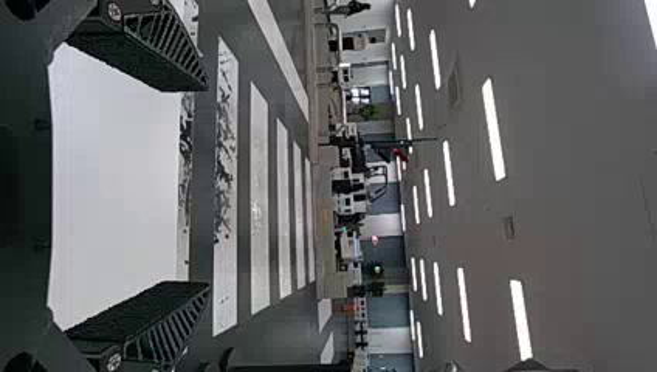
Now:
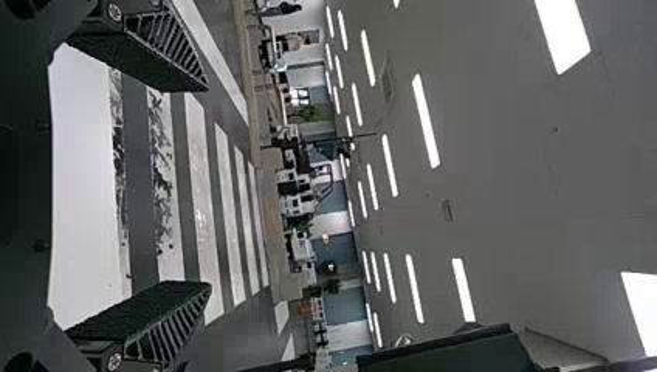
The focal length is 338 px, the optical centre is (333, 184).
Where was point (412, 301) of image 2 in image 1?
[460, 316]
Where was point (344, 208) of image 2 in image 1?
[397, 211]
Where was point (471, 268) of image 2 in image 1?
[532, 295]
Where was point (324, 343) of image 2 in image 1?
[364, 344]
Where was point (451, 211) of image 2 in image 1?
[514, 229]
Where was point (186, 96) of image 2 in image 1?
[252, 92]
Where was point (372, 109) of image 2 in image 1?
[435, 112]
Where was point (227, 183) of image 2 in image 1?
[283, 178]
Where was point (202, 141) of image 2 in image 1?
[263, 136]
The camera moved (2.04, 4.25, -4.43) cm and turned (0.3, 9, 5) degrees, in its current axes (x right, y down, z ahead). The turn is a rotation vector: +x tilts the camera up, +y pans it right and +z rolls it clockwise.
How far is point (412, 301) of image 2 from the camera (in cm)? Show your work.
Same point in image 1: (460, 316)
Lens distortion: small
Without the rotation = (460, 316) rotated by (-0.3, -9, -5) degrees = (413, 303)
Shift in y = 303 − 301 = 2 px, too small to triangulate
Estimated depth ≈ 655.2 cm
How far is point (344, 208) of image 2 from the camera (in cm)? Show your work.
Same point in image 1: (397, 211)
Lens distortion: small
Without the rotation = (397, 211) rotated by (-0.3, -9, -5) degrees = (345, 209)
Shift in x = 345 − 344 = 1 px, too small to triangulate
Estimated depth ≈ 1319.3 cm
